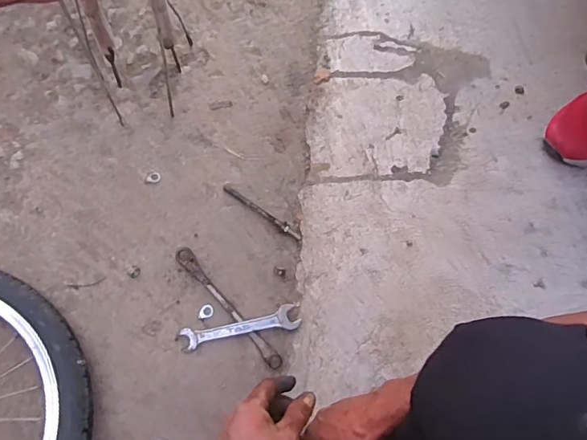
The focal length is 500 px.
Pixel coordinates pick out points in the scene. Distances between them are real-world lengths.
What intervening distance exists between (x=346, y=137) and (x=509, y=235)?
0.953ft

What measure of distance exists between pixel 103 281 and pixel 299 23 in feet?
1.821

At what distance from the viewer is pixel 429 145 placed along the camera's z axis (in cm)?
77.1

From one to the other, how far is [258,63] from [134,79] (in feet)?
0.703

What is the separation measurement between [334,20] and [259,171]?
1.038 feet

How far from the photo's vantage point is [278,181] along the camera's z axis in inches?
31.72

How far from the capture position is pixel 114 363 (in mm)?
719

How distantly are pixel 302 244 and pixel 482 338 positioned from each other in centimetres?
47.9

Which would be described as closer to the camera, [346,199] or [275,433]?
[275,433]

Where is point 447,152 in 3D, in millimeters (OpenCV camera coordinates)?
(239, -105, 766)

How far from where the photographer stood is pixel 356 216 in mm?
766

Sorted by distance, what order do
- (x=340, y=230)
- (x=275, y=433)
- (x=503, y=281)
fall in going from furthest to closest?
(x=340, y=230) > (x=503, y=281) > (x=275, y=433)

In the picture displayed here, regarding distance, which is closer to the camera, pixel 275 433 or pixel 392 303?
pixel 275 433

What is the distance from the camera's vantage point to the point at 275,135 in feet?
2.721

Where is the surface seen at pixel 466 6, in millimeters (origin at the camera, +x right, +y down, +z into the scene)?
(296, -363, 842)

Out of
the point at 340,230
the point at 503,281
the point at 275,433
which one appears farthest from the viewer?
the point at 340,230

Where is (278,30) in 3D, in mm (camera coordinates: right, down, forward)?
(-27, -338, 886)

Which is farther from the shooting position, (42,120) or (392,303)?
(42,120)

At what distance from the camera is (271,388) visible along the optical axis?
1.765 ft

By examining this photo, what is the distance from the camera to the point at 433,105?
2.600 ft

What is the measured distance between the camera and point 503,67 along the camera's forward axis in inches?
31.28

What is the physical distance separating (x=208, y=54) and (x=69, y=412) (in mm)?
602

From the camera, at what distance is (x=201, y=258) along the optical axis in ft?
2.514
